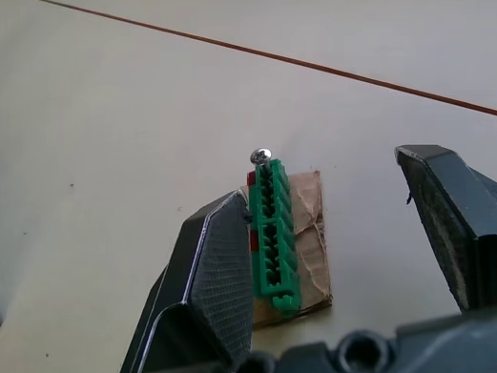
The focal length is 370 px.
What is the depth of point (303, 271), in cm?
12.4
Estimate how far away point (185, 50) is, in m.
0.213
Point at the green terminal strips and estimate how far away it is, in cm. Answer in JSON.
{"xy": [274, 236], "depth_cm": 12.2}
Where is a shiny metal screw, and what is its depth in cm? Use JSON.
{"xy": [259, 155], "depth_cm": 13.7}
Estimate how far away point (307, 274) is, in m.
0.123
